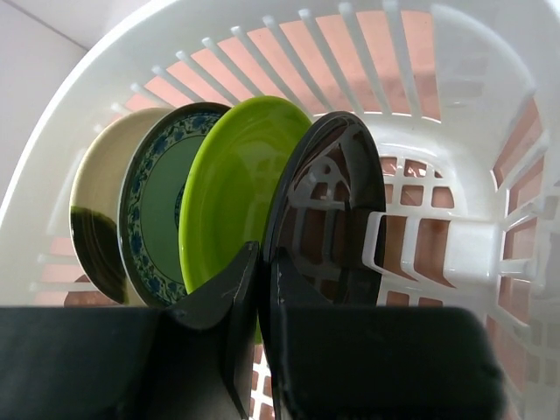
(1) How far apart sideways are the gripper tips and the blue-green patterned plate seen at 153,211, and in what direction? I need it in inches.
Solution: left: 3
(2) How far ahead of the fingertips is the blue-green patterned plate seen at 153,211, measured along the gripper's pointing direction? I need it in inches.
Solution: 2
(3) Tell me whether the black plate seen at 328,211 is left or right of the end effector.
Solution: right
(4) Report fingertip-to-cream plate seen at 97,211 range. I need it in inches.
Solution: 5
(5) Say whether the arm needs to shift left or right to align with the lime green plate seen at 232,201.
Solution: left
